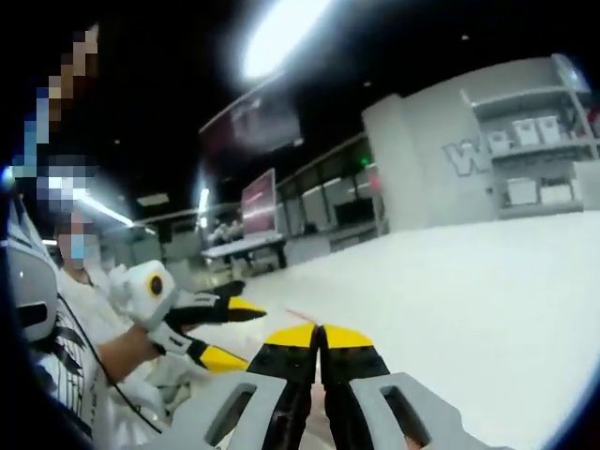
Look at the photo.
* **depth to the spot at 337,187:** 3.89 m
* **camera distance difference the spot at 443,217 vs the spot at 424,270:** 1.93 m
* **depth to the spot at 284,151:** 0.66 m
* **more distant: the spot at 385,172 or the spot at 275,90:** The spot at 385,172
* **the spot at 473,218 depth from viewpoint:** 1.99 m
